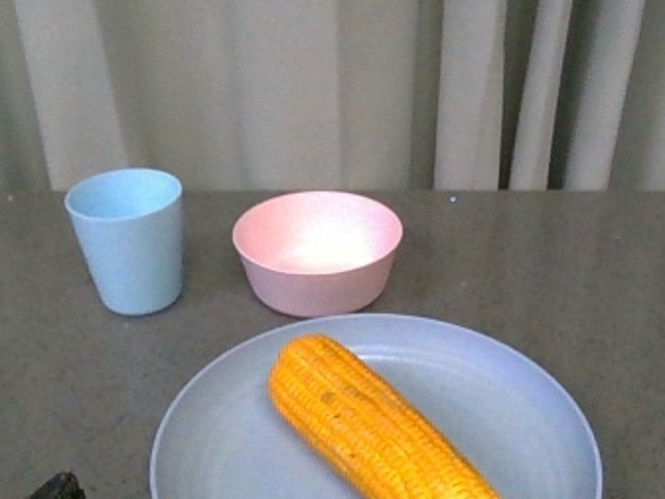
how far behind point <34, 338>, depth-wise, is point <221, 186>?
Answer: 22.9 cm
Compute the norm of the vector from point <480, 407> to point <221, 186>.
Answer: 39.5 cm
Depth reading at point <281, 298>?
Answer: 53.2 cm
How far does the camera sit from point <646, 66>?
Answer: 67.3 cm
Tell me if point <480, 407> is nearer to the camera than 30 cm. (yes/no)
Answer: No
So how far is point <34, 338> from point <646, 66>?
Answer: 53.3 cm
